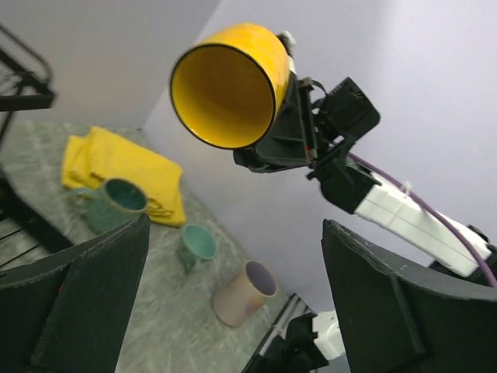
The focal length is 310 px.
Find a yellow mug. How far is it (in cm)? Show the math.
Pixel: (228, 85)
Edge pixels: (181, 120), (287, 56)
Size in the image = √((287 - 181)² + (120 - 56)²) = 124 px
Real size ≈ 11.2 cm
Depth = focal length × real size / size in the image = 310 × 11.2 / 124 = 28.0 cm
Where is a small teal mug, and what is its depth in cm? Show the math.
Pixel: (197, 249)
Edge pixels: (178, 255), (213, 237)
Size in the image = √((213 - 178)² + (255 - 237)²) = 39 px
Real size ≈ 8.9 cm
Depth = focal length × real size / size in the image = 310 × 8.9 / 39 = 70.7 cm
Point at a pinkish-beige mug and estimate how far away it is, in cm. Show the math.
Pixel: (244, 294)
Edge pixels: (218, 318), (268, 270)
Size in the image = √((268 - 218)² + (318 - 270)²) = 69 px
Real size ≈ 13.9 cm
Depth = focal length × real size / size in the image = 310 × 13.9 / 69 = 62.4 cm
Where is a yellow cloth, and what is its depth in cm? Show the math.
Pixel: (97, 157)
Edge pixels: (65, 150), (180, 195)
Size in the image = √((180 - 65)² + (195 - 150)²) = 123 px
Real size ≈ 28.4 cm
Depth = focal length × real size / size in the image = 310 × 28.4 / 123 = 71.6 cm
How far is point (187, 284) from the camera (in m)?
0.63
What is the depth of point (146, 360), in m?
0.46
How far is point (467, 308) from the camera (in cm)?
5.1
